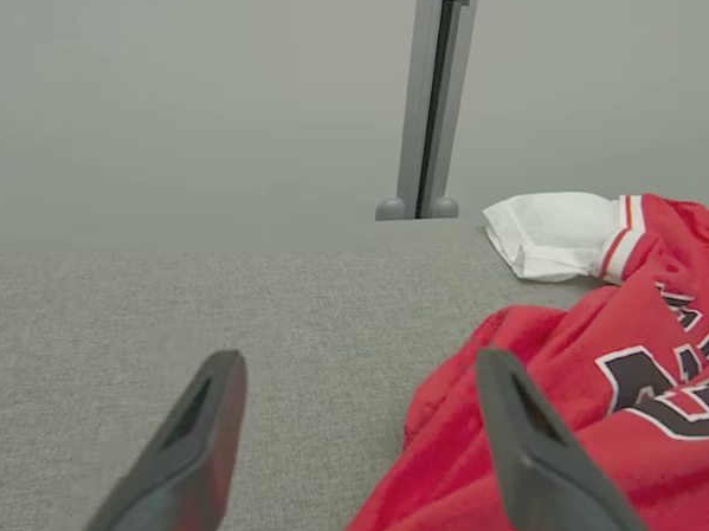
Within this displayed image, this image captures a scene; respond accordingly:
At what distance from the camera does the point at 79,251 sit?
38.7 centimetres

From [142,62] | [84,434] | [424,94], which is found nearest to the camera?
[84,434]

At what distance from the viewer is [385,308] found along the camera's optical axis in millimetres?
323

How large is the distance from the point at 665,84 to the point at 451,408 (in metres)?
0.729

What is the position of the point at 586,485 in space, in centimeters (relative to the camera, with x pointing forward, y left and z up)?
(7.1, -3.0, -2.9)

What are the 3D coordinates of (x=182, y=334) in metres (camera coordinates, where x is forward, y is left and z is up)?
(0.298, 0.088, -0.036)

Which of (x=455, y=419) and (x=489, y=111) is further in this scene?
(x=489, y=111)

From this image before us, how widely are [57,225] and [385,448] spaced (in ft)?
2.060

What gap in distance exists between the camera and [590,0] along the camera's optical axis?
0.692 m

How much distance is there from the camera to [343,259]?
381 mm

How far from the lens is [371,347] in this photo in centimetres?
29.0

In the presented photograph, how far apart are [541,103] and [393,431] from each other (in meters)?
0.619

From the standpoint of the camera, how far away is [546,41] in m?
0.709

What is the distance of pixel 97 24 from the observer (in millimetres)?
626

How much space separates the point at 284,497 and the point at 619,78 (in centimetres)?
72.6

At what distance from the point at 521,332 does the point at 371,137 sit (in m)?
0.521

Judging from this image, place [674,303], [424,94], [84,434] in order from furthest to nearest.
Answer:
[424,94] → [674,303] → [84,434]

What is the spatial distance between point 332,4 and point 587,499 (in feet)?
2.185

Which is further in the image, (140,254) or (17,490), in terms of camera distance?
(140,254)

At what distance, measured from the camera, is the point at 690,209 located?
1.355 feet

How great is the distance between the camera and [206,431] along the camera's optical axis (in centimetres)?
8.4

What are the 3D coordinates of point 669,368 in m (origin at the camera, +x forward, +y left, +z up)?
(0.235, -0.134, -0.043)

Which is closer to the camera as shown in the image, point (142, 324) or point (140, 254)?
point (142, 324)
